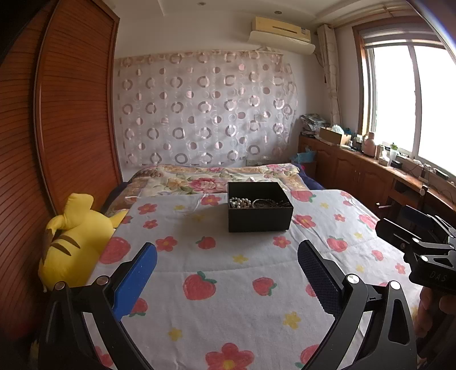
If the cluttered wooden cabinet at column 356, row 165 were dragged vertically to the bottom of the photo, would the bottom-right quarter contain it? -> yes
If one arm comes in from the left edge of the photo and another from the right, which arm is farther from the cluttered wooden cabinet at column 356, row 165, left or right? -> left
